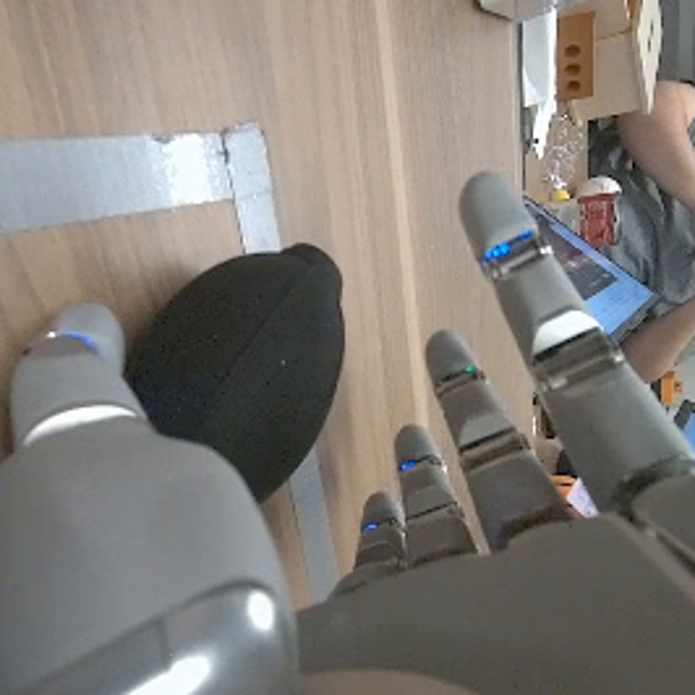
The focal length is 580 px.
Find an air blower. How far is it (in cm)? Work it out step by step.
Pixel: (241, 361)
Endpoints: (174, 295), (331, 404)
Apparent size = sqrt((331 - 174)^2 + (404 - 295)^2) = 191 px
True size: about 4.8 cm
Distance = focal length * true size / apparent size = 580 * 4.8 / 191 = 14.6 cm
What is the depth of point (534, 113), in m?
0.783
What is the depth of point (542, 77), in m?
0.748
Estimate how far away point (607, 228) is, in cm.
79.3
